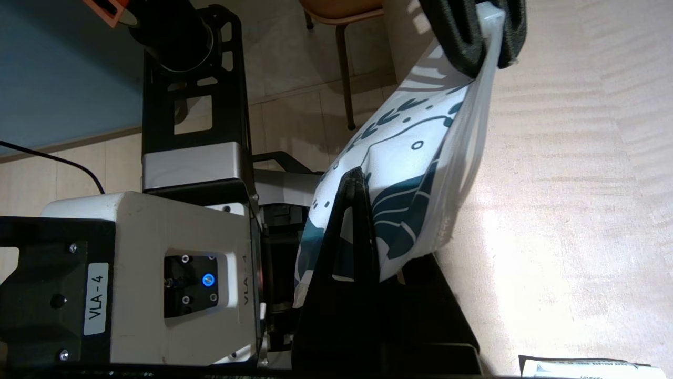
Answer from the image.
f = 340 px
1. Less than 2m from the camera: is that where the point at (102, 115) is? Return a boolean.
true
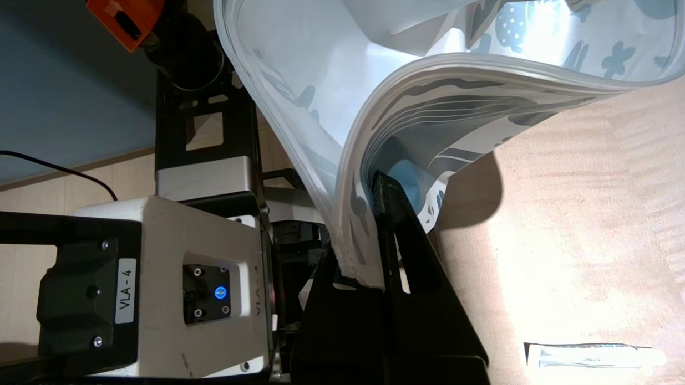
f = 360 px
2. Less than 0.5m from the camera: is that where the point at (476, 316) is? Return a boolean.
true
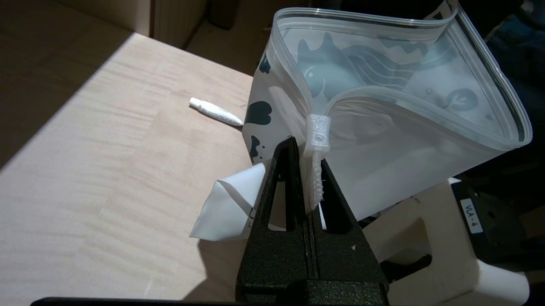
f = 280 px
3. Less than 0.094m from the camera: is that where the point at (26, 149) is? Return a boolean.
false
